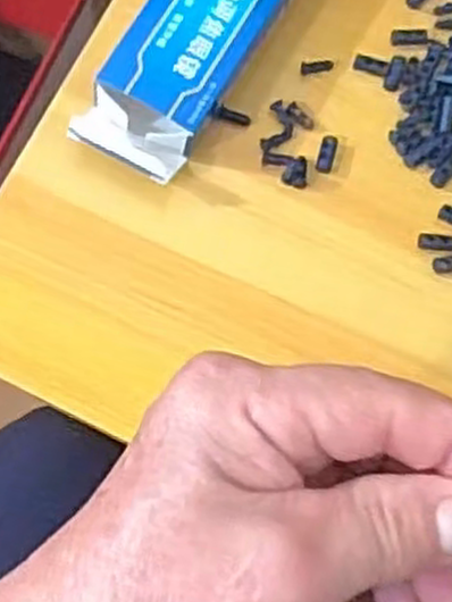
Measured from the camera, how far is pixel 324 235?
447 mm

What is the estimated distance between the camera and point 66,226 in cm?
43.8

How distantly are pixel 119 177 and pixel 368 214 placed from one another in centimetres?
12.5

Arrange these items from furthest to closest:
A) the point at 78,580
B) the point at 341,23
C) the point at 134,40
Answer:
1. the point at 341,23
2. the point at 134,40
3. the point at 78,580

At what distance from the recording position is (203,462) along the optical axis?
0.671ft

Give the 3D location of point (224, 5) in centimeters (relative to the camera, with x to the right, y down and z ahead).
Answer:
(-0.1, -14.5, 44.1)

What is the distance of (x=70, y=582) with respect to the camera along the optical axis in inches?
8.07

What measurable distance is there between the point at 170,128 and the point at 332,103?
0.296 ft

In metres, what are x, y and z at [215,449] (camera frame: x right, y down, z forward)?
(-0.003, 0.034, 0.206)

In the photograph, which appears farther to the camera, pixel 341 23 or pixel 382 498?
pixel 341 23

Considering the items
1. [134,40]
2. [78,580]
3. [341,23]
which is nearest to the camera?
[78,580]

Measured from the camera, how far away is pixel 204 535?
199 mm

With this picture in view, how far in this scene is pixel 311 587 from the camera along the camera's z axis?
199mm

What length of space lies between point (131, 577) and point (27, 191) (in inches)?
10.87

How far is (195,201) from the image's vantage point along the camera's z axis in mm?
448

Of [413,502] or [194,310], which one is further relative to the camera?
[194,310]

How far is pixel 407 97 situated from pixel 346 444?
11.58 inches

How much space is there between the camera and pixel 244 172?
452 millimetres

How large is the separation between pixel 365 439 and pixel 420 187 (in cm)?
26.4

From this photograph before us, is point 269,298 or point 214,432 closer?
point 214,432

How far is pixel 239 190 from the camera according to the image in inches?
17.75

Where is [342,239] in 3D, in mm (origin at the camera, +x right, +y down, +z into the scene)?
(57, -30, 446)
